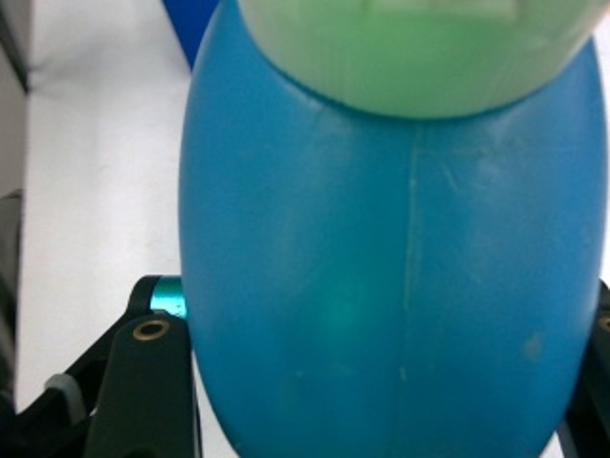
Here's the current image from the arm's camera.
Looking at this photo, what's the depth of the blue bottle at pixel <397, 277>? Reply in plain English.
Approximately 2.1 in.
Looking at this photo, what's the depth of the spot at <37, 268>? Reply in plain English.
Approximately 11.4 in.
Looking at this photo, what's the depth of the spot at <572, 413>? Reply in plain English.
Approximately 2.7 in.
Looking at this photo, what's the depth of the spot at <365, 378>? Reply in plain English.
Approximately 2.3 in.
